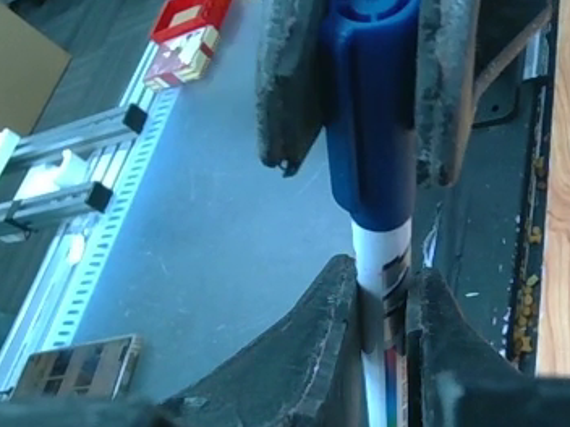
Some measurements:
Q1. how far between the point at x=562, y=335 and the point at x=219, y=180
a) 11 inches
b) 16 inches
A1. b

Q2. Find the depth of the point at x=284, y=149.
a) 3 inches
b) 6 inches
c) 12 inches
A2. a

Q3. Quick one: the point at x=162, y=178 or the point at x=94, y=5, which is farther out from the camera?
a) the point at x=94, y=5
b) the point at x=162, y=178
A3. a

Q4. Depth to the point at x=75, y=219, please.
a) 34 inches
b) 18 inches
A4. a

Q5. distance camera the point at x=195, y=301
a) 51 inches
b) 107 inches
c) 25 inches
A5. c

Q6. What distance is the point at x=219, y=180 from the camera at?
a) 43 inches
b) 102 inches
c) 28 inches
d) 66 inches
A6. c

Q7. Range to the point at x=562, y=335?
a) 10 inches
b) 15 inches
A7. b

